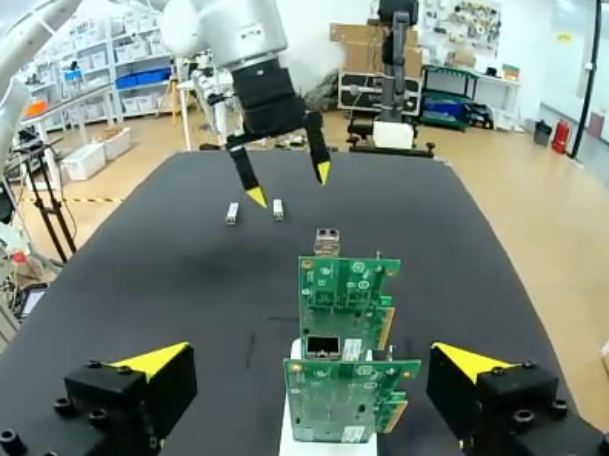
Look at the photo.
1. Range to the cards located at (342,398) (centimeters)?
16
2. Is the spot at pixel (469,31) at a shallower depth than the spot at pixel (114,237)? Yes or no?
no
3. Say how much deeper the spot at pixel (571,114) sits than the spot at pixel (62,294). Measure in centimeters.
281
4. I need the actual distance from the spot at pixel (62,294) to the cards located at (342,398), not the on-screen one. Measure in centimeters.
42
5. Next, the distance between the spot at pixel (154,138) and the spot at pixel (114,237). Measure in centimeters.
339
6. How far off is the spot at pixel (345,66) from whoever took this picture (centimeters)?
326
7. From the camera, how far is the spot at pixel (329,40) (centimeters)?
370
